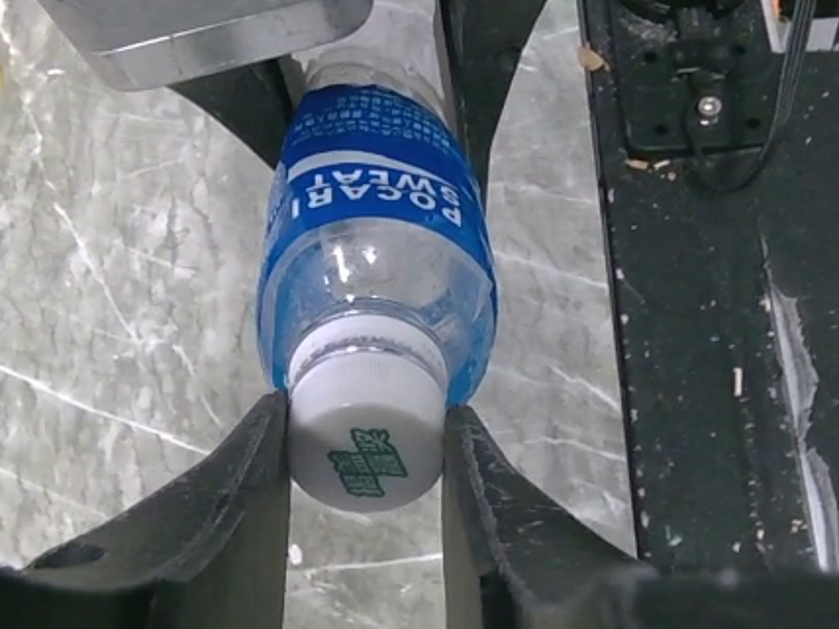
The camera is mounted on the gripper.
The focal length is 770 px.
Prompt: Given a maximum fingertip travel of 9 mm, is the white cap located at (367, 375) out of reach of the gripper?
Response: Yep.

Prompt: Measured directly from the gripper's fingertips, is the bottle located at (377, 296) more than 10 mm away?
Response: Yep.

